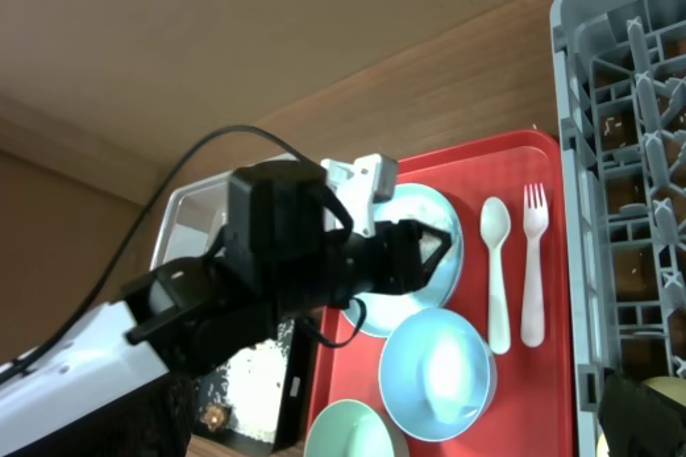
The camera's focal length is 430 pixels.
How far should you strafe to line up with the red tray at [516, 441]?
10.4 centimeters right
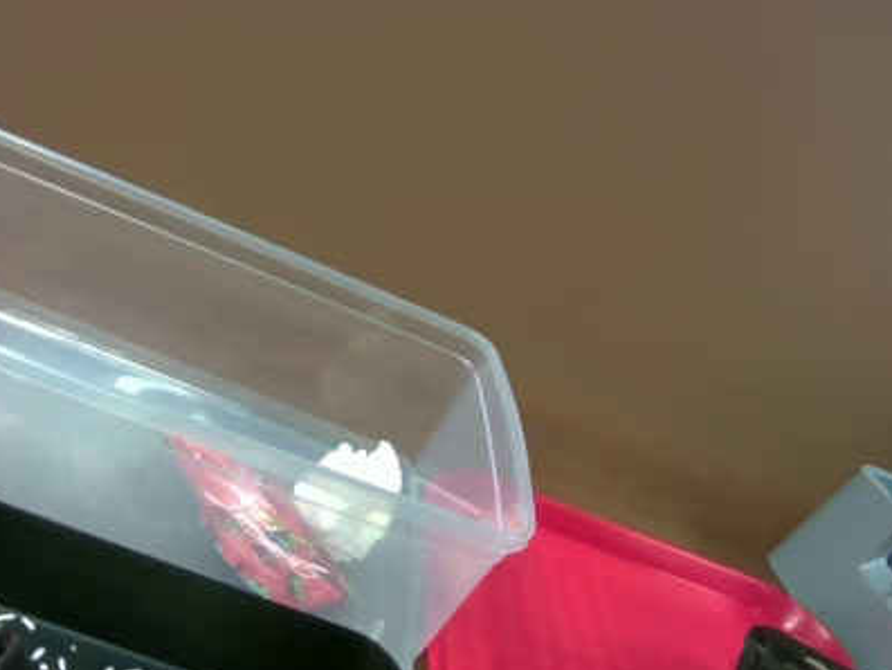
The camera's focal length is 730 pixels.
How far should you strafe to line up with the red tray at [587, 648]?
10.8 centimeters right
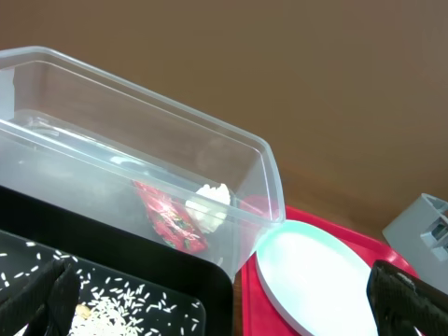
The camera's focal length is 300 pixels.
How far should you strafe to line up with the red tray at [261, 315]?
3.8 centimeters right
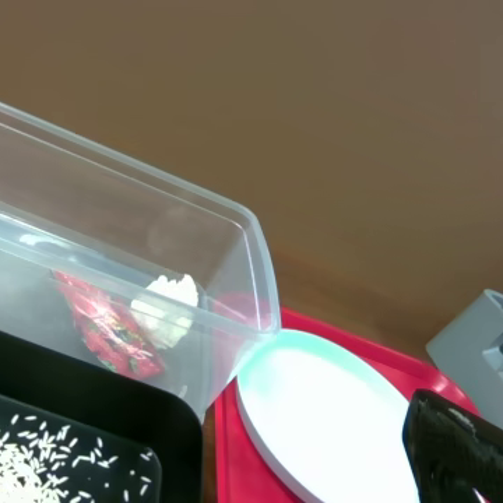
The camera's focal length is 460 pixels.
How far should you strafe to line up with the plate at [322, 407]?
11.3 centimeters right
